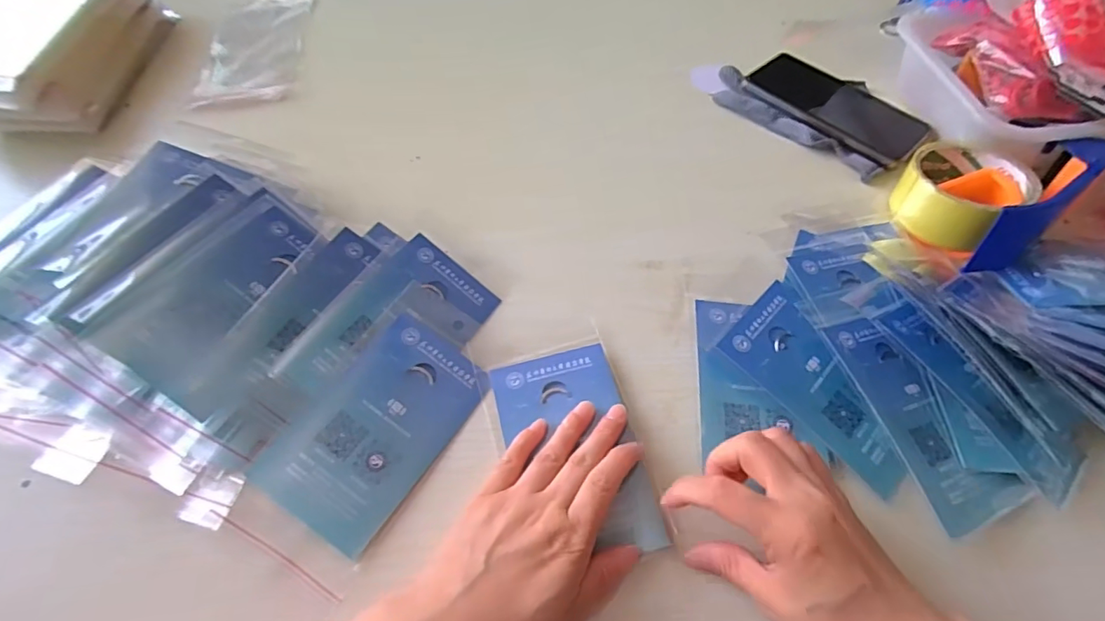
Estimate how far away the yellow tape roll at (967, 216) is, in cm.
41.8
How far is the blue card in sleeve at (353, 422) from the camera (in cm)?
33.1
